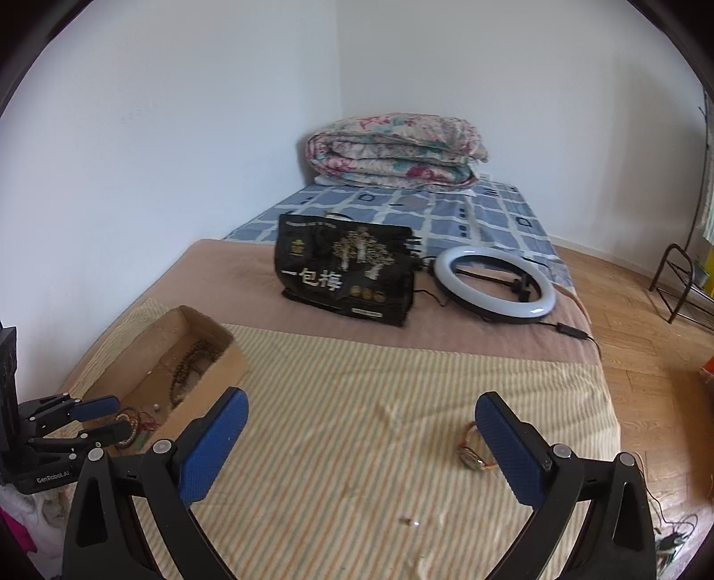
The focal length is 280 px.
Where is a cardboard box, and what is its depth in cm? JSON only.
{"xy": [139, 377], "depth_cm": 32.7}
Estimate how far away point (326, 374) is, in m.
0.353
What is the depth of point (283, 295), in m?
0.492
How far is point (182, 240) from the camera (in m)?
0.633
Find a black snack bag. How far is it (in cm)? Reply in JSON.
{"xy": [350, 268], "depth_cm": 41.2}
